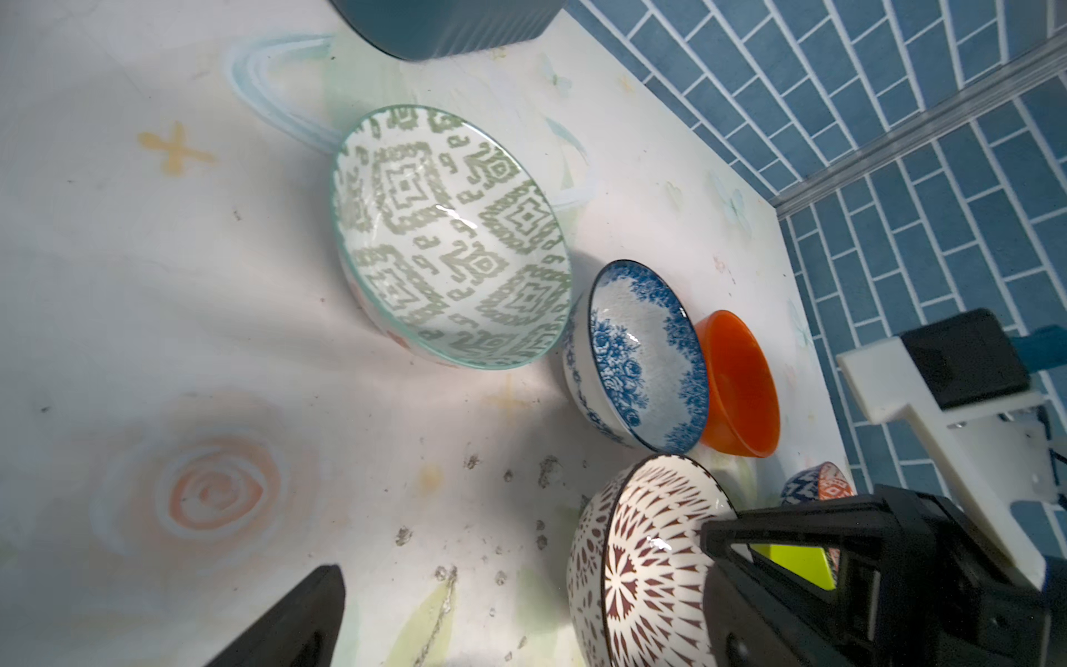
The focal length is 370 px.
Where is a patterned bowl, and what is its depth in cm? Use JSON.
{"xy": [635, 373], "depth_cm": 26.5}
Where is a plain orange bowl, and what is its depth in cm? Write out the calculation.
Pixel: (746, 397)
Edges: (734, 314), (741, 455)
Apparent size = √((741 − 734)² + (455 − 314)²) = 141 px
Physical size ≈ 11.0 cm
Distance from the camera = focal length × physical size / apparent size = 370 × 11.0 / 141 = 28.9 cm
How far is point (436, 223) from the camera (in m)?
0.208
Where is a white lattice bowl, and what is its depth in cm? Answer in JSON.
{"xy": [639, 563], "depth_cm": 21.4}
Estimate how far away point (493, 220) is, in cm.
21.5
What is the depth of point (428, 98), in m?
0.249
